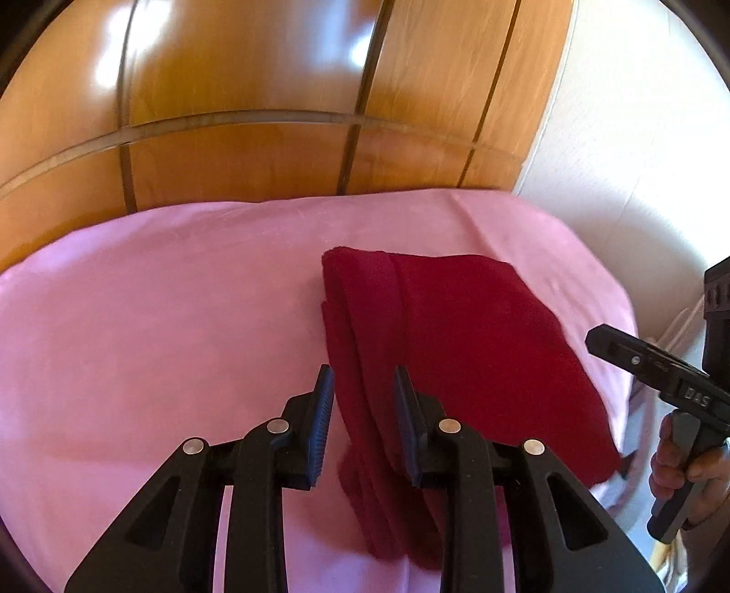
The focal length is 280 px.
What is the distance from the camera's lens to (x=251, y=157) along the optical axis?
38.4cm

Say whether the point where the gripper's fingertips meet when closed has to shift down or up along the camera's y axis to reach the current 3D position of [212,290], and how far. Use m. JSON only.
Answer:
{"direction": "up", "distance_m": 0.047}

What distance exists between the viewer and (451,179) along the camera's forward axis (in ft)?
2.277

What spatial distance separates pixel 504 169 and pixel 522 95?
274 mm

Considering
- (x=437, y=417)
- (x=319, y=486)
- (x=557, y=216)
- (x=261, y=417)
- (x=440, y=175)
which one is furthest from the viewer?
(x=557, y=216)

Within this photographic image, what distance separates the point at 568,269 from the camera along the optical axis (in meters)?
0.505

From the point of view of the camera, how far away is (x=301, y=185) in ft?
1.570

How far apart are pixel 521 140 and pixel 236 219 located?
2.969 ft

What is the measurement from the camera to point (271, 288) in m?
0.274

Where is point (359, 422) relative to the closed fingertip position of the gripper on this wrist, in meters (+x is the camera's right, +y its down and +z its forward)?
(-0.003, 0.040, 0.035)

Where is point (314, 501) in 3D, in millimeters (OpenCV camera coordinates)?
(-33, 126, 144)

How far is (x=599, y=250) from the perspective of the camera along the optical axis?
0.745m

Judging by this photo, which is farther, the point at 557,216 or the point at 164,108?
the point at 557,216

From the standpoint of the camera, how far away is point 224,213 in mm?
364

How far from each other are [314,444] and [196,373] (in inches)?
6.44

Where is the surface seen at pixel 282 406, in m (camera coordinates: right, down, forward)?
(-0.061, 0.075, 0.189)

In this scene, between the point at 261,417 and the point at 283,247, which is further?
the point at 283,247

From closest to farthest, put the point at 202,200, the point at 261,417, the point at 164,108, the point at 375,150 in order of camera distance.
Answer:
the point at 261,417, the point at 164,108, the point at 202,200, the point at 375,150

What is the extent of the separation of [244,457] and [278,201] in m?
0.424

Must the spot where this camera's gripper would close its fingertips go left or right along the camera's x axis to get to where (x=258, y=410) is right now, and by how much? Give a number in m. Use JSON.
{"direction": "left", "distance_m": 0.077}

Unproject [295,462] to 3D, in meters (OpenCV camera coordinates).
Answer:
(-0.019, 0.044, 0.067)

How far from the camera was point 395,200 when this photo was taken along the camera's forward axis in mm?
514

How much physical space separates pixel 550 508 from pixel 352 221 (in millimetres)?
414

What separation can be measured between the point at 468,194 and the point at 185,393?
0.707m

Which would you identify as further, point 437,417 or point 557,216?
point 557,216

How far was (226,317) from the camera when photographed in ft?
0.768

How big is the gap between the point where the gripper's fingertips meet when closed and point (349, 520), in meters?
0.103
